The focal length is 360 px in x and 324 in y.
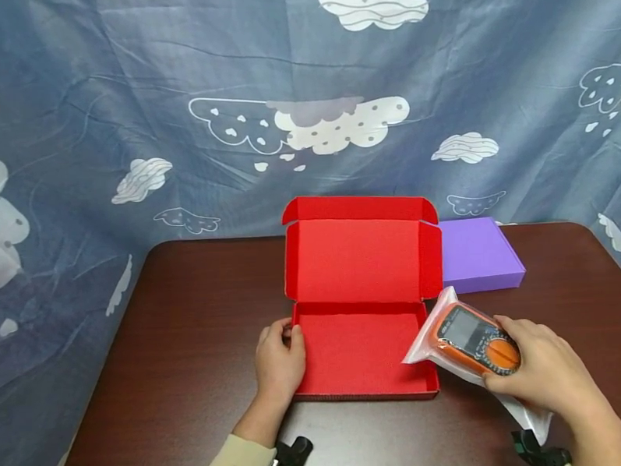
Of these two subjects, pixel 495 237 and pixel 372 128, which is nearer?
pixel 372 128

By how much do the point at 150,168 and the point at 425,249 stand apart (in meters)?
0.505

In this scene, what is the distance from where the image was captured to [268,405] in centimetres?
49.3

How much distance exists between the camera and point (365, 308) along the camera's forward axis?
2.158 ft

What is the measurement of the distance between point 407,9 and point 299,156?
276 millimetres

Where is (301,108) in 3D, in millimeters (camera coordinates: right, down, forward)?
(-12, -196, 511)

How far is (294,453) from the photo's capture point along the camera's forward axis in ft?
1.631

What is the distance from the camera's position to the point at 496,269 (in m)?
0.644

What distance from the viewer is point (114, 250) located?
2.229 feet

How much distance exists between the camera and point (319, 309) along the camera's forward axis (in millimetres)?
666

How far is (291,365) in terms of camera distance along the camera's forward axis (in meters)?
0.533

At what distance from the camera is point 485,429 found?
0.532 metres

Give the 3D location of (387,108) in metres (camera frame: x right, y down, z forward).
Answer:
(0.118, -0.211, 0.533)

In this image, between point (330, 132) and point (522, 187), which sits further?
point (522, 187)

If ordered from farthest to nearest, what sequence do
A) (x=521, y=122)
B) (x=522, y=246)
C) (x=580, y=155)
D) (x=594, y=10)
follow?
1. (x=522, y=246)
2. (x=580, y=155)
3. (x=521, y=122)
4. (x=594, y=10)

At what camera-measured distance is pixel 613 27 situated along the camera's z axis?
0.482m

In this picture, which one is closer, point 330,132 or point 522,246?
point 330,132

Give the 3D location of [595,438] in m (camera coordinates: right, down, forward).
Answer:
(0.283, 0.227, 0.332)

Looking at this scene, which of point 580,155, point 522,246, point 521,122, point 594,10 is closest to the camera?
point 594,10

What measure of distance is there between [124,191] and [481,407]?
696mm

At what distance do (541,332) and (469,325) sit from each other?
0.294 ft

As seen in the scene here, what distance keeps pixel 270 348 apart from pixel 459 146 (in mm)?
532

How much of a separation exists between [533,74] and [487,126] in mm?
118
